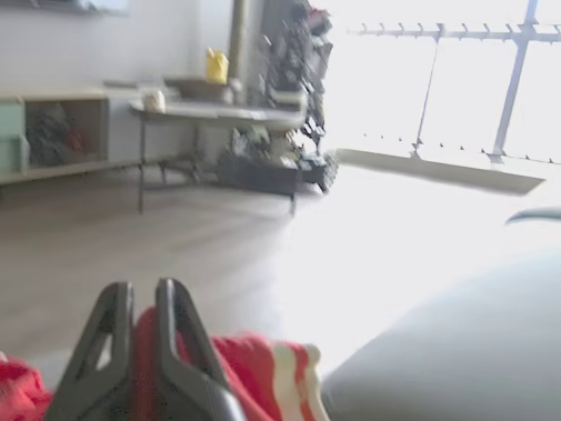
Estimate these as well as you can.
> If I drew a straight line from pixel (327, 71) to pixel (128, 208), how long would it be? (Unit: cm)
About 125 cm
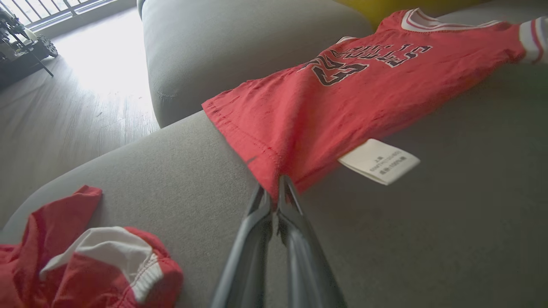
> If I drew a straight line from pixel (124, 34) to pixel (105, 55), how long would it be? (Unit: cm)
About 38 cm
